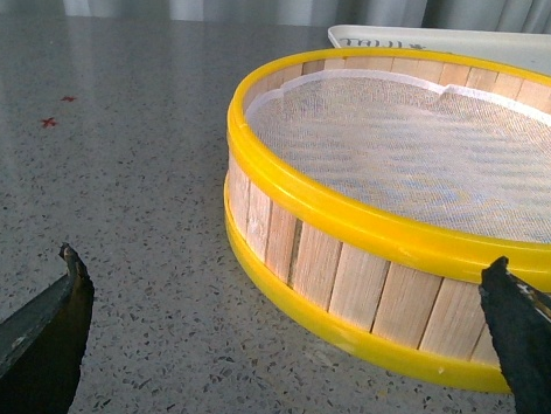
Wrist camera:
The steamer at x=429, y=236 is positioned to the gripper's right.
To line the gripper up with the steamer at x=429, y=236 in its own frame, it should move 52mm right and 21mm down.
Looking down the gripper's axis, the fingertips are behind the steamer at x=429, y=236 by 45mm.
